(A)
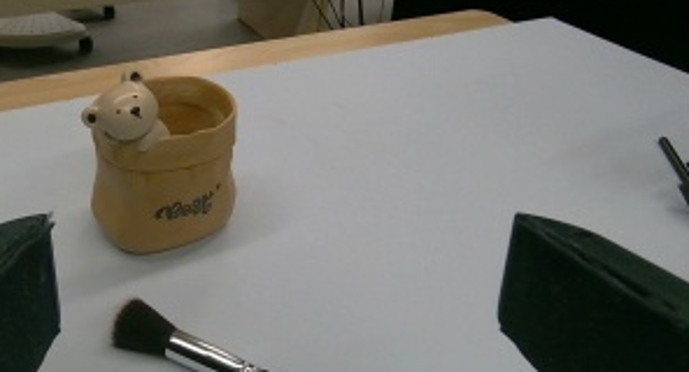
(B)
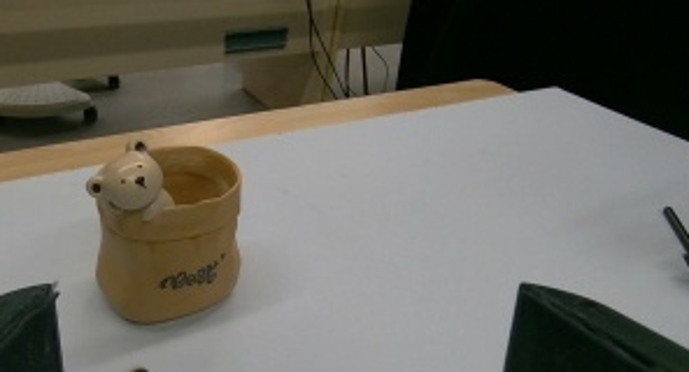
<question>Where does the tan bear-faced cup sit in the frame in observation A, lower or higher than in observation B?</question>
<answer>Higher.</answer>
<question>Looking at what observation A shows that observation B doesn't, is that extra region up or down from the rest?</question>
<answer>Down.</answer>
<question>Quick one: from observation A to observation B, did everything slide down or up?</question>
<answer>Down.</answer>
